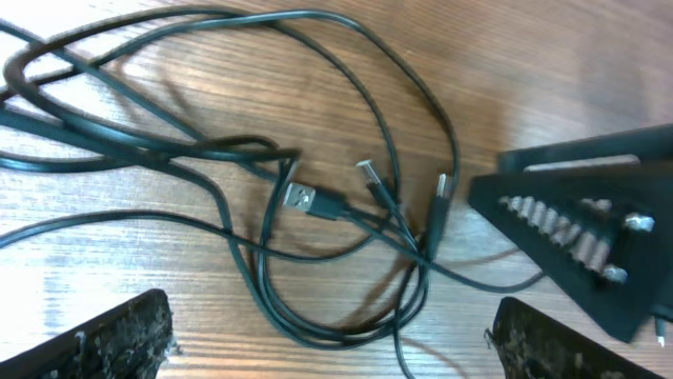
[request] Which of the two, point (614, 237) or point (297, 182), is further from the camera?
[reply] I'd go with point (297, 182).
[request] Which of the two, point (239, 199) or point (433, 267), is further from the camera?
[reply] I'd go with point (433, 267).
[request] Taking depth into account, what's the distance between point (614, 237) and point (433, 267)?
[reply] Straight line: 0.102m.
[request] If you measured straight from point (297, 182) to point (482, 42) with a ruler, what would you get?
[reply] I'd say 0.128m.
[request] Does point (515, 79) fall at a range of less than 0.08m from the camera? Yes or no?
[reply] no
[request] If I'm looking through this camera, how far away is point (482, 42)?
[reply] Roughly 0.188m.
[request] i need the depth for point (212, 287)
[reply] Around 0.179m.
